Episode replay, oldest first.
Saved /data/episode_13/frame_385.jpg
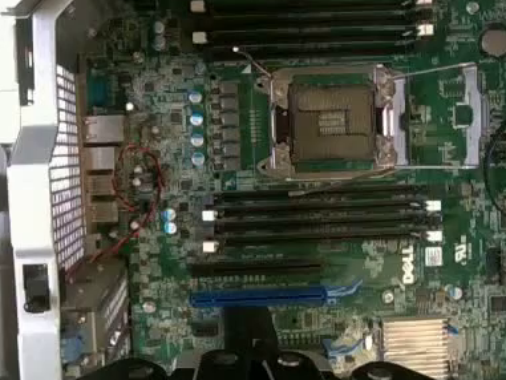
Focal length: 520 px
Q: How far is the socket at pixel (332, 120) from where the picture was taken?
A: In camera coordinates, the socket at pixel (332, 120) has a depth of 36.2 cm.
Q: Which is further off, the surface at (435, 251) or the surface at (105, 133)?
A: Of the surface at (435, 251) and the surface at (105, 133), the more remote from the camera is the surface at (435, 251).
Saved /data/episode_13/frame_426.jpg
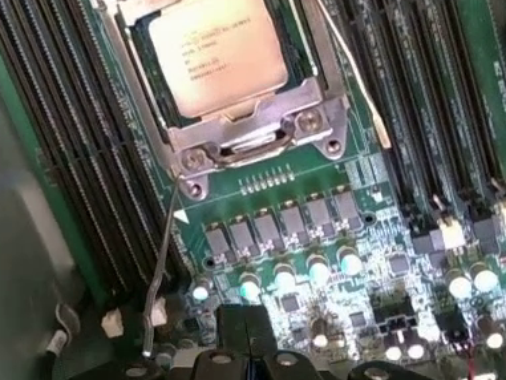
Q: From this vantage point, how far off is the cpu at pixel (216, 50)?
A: The z-distance from the camera to the cpu at pixel (216, 50) is 18.7 cm.
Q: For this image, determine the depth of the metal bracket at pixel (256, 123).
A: Looking through the camera, the metal bracket at pixel (256, 123) is about 19.3 cm away.
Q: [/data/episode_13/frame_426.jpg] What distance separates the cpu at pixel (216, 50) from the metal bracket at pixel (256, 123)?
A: Measured in 3D, the distance from the cpu at pixel (216, 50) to the metal bracket at pixel (256, 123) is 2.9 cm.
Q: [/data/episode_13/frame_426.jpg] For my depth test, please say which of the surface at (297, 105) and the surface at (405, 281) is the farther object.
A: Between the surface at (297, 105) and the surface at (405, 281), the one lying at greater depth is the surface at (405, 281).
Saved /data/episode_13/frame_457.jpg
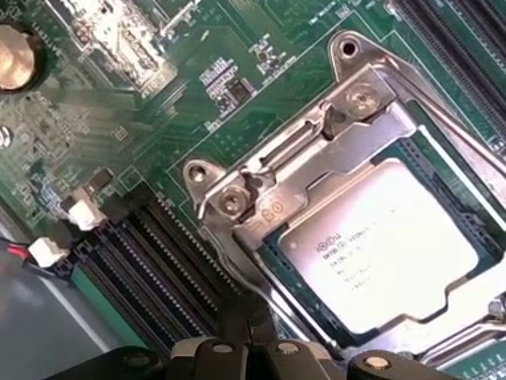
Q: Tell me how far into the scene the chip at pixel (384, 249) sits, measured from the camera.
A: Measured from the camera, the chip at pixel (384, 249) is 15.0 cm away.
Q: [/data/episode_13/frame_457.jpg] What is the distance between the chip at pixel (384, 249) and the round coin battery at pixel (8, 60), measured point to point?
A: A straight line from the chip at pixel (384, 249) to the round coin battery at pixel (8, 60) would be 12.7 cm long.
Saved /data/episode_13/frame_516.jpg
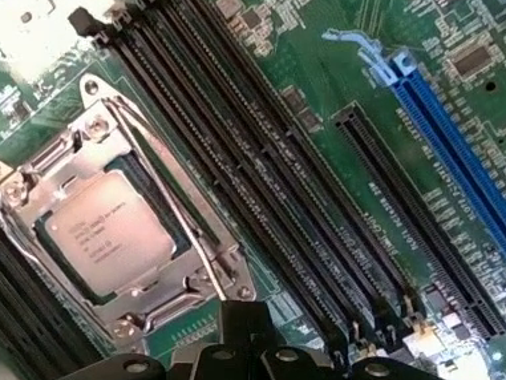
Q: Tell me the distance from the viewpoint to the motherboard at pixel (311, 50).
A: The motherboard at pixel (311, 50) has a depth from the camera of 17.2 cm.
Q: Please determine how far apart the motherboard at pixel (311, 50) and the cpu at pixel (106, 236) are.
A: The 3D distance between the motherboard at pixel (311, 50) and the cpu at pixel (106, 236) comes to 10.1 cm.
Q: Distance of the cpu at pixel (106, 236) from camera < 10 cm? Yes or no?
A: no
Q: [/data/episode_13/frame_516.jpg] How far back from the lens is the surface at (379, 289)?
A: Seen from the camera, the surface at (379, 289) lies at a depth of 19.0 cm.
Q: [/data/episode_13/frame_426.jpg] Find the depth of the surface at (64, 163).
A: Looking through the camera, the surface at (64, 163) is about 20.9 cm away.
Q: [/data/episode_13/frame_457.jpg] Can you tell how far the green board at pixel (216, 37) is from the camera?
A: From where the picture was taken, the green board at pixel (216, 37) is about 14.9 cm away.
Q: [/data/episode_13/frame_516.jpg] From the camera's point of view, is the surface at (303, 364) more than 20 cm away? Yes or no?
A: no
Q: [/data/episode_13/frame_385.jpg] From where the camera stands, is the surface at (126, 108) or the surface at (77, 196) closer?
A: For the surface at (126, 108) versus the surface at (77, 196), closer to the camera is the surface at (77, 196).
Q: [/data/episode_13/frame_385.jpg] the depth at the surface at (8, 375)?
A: The camera sees the surface at (8, 375) at a depth of 36.7 cm.
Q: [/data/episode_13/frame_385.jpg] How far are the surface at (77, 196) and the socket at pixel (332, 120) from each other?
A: Taking depth into account, the surface at (77, 196) and the socket at pixel (332, 120) are 17.6 cm apart.
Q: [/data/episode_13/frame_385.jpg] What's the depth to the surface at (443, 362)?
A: From where the picture was taken, the surface at (443, 362) is about 38.1 cm away.
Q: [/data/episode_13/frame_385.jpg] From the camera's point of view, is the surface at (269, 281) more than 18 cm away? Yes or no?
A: yes
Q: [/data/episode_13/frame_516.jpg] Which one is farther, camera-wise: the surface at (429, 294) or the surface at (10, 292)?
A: Out of the surface at (429, 294) and the surface at (10, 292), the one further from the camera is the surface at (10, 292).
